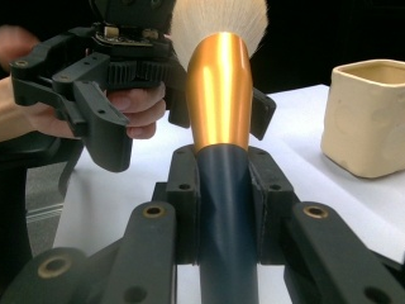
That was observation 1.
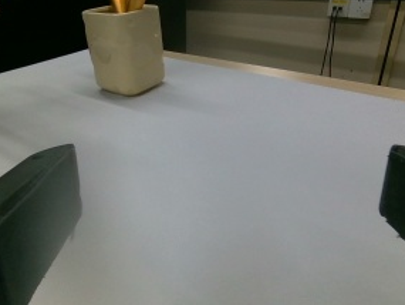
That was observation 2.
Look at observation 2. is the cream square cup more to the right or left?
left
